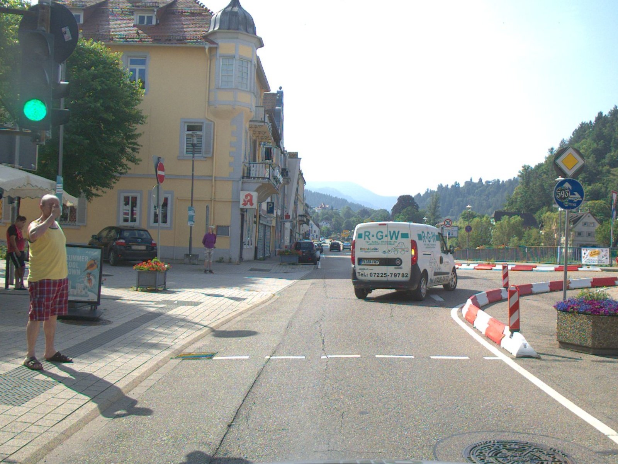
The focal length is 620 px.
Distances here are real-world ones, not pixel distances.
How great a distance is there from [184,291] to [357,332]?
284 inches

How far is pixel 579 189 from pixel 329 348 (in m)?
6.39

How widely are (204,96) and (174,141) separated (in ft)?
8.78

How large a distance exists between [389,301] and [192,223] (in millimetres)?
16691

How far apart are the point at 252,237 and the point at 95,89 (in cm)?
1449

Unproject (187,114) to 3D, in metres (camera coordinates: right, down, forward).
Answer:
(-6.15, -5.66, 31.94)

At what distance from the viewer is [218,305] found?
13467 millimetres

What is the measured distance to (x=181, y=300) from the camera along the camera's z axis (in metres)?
14.1

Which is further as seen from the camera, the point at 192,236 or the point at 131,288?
the point at 192,236

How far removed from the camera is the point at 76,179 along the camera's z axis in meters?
27.0

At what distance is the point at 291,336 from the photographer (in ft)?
31.5

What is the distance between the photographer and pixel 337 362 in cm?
756

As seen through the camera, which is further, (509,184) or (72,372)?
(509,184)

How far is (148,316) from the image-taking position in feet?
37.0

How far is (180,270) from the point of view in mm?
24324

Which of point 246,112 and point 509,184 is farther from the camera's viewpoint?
point 246,112

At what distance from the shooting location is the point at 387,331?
10.2 metres

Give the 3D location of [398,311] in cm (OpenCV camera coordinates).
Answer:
(182, 154, 1260)

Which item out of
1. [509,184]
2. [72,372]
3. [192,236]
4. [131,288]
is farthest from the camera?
[192,236]

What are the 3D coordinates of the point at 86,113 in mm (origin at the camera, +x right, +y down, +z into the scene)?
(-8930, -4531, 25525)

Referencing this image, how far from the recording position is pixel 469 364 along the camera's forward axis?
25.2 ft

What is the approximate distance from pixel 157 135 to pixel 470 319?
2403cm

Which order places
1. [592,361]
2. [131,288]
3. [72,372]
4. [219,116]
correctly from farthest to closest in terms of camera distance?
[219,116], [131,288], [592,361], [72,372]
